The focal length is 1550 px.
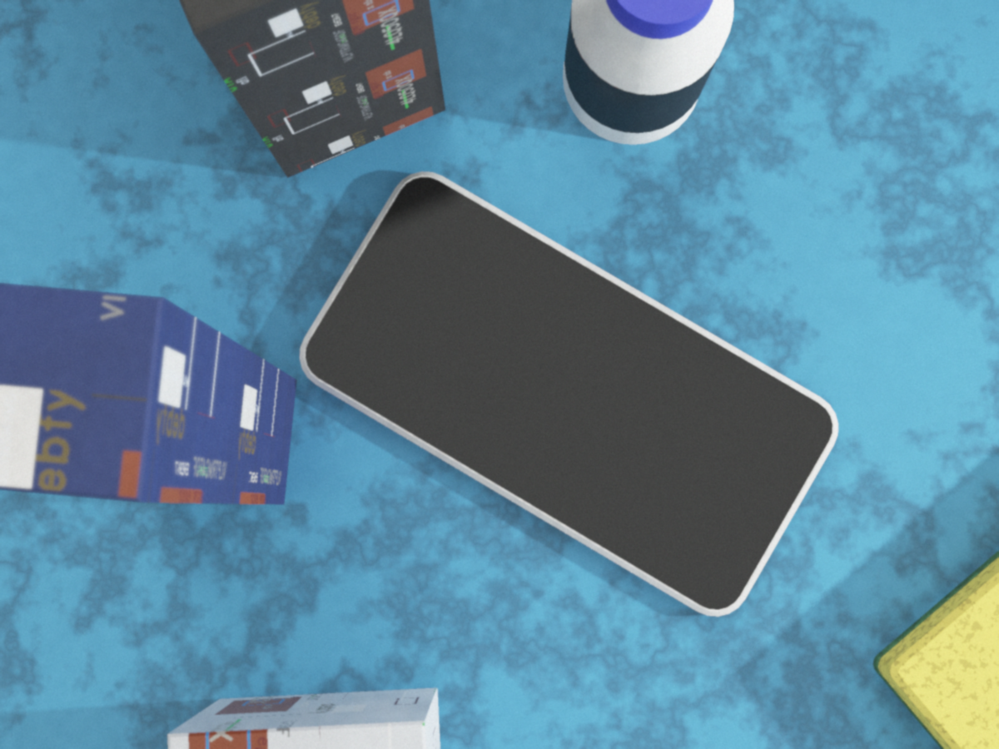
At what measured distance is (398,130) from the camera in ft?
1.624

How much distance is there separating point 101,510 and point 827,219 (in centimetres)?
24.8

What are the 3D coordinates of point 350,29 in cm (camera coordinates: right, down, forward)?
(-3.7, -8.6, 38.4)

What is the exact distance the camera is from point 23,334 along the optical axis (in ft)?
0.970

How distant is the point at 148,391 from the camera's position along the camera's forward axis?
11.61 inches

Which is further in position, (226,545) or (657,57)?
(226,545)

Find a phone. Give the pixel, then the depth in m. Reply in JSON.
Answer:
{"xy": [569, 393], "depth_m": 0.480}

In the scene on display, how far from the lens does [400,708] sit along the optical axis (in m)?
0.433

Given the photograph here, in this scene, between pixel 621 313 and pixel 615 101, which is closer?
pixel 615 101

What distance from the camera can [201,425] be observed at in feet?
1.128

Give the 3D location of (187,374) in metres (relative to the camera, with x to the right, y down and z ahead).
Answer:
(-0.066, 0.000, 0.325)

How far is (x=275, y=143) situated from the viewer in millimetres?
452

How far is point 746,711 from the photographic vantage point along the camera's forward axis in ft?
1.575

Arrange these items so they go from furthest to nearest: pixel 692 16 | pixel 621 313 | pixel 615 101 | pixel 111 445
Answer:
1. pixel 621 313
2. pixel 615 101
3. pixel 692 16
4. pixel 111 445

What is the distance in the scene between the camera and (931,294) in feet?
1.611

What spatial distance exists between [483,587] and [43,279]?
17.0cm

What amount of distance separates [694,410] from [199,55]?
0.195 meters

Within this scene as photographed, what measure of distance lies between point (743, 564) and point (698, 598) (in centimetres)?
1.7
